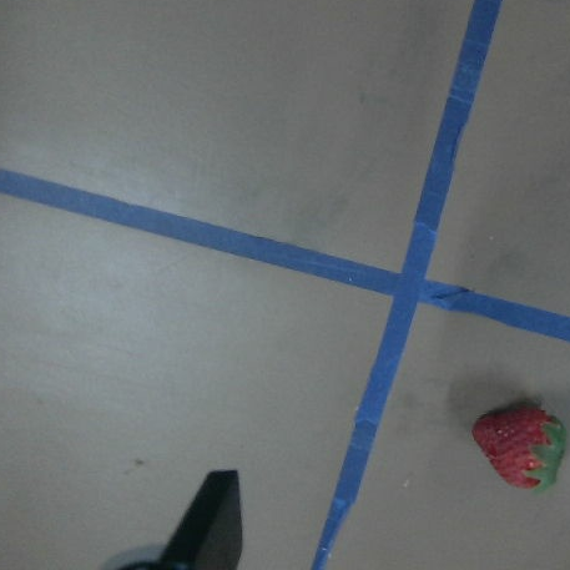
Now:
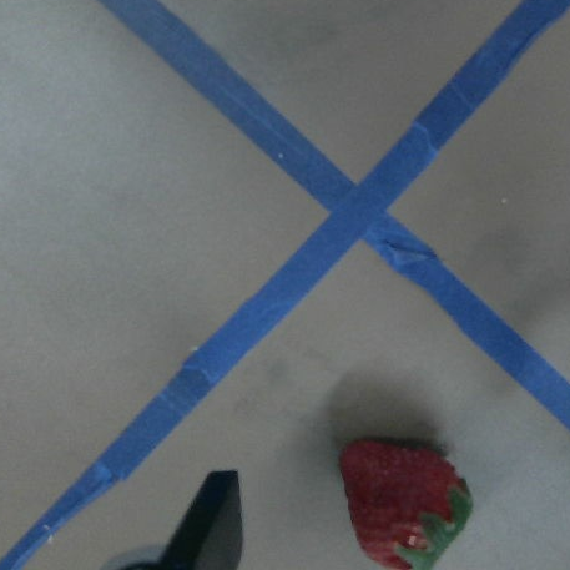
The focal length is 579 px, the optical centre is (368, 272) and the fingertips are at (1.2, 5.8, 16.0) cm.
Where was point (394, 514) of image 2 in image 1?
[513, 453]
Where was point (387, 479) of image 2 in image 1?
[502, 435]
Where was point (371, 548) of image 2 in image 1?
[511, 480]
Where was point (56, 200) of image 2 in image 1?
[244, 362]
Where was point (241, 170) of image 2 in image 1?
[333, 298]
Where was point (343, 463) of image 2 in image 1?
[475, 437]
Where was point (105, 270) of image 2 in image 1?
[287, 387]
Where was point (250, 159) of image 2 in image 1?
[334, 289]
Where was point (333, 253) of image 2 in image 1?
[407, 318]
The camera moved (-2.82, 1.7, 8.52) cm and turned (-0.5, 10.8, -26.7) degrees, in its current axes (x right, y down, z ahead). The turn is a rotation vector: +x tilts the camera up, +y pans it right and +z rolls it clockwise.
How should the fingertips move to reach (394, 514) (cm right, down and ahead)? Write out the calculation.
In image 1: (513, 453)
Lens distortion: small
Without the rotation = (513, 453) rotated by (0.5, -10.8, 26.7) degrees = (312, 465)
Parallax in x = 312 − 394 = -82 px
Pixels from centre = 312 − 368 = -56 px
Depth = (focal length × move right − pixels from centre × move ahead) ÷ parallax = (579 × (-2.82) − (-56) × 8.52) ÷ (-82) = (-1632.78 − (-477.12)) ÷ (-82) = -1155.66 ÷ (-82) = 14.1 cm
Right of the camera = (x − centre x) × depth ÷ focal length = (394 − 368) × 14.1 ÷ 579 = 0.6 cm
Down from the camera = (y − centre y) × depth ÷ focal length = (514 − 272) × 14.1 ÷ 579 = 5.9 cm
Offset = (right, down, depth) − fingertips = (0.6, 5.9, 14.1) − (1.2, 5.8, 16.0) = (-0.6, 0.1, -1.9) cm
If I closed now, would that point be between the fingertips? yes
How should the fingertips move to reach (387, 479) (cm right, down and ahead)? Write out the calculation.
In image 1: (502, 435)
Lens distortion: small
Without the rotation = (502, 435) rotated by (0.5, -10.8, 26.7) degrees = (310, 445)
Parallax in x = 310 − 387 = -77 px
Pixels from centre = 310 − 368 = -58 px
Depth = (focal length × move right − pixels from centre × move ahead) ÷ parallax = (579 × (-2.82) − (-58) × 8.52) ÷ (-77) = (-1632.78 − (-494.16)) ÷ (-77) = -1138.62 ÷ (-77) = 14.8 cm
Right of the camera = (x − centre x) × depth ÷ focal length = (387 − 368) × 14.8 ÷ 579 = 0.5 cm
Down from the camera = (y − centre y) × depth ÷ focal length = (479 − 272) × 14.8 ÷ 579 = 5.3 cm
Offset = (right, down, depth) − fingertips = (0.5, 5.3, 14.8) − (1.2, 5.8, 16.0) = (-0.7, -0.5, -1.2) cm
If I closed now, would that point be between the fingertips? yes
